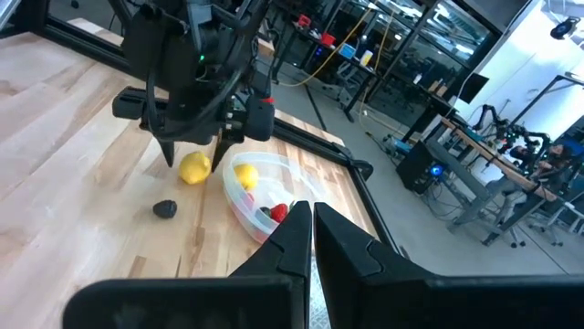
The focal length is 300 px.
Q1. Distance of the red strawberry seen at <276, 210> from the lens? Measure in inches.
A1. 17.1 inches

Q2. The lemon seen at <195, 163> — how wide is it in reality? Measure in inches.
A2. 1.7 inches

Q3. How far does the camera sit from the lemon seen at <195, 163>? Measure in inches.
A3. 16.2 inches

